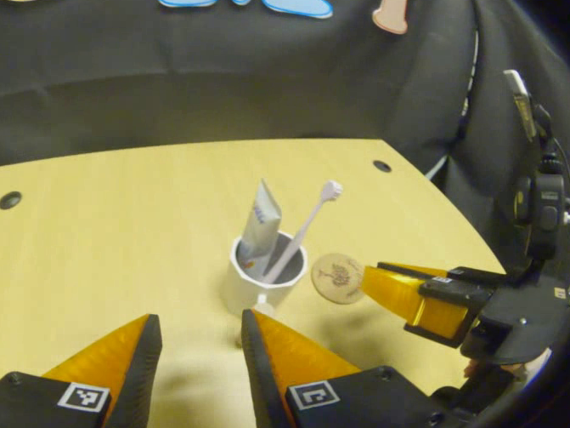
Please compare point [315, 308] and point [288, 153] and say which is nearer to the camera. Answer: Point [315, 308].
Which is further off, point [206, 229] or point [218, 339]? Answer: Point [206, 229].
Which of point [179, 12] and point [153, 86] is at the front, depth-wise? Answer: Point [179, 12].
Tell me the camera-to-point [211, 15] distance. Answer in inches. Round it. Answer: About 16in.
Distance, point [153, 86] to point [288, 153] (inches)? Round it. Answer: About 15in.
